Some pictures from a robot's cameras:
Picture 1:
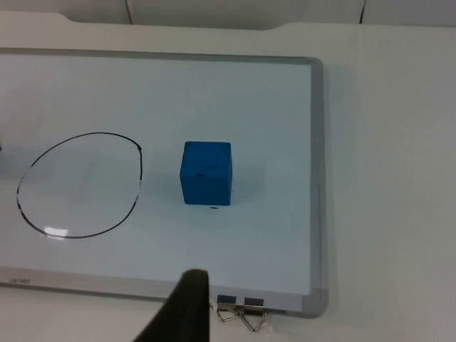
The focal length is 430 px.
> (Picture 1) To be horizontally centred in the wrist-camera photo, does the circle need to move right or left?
right
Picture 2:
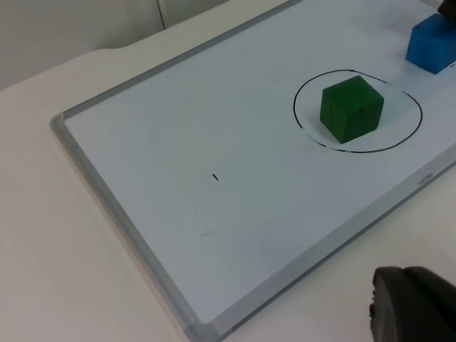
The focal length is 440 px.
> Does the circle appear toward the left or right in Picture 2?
right
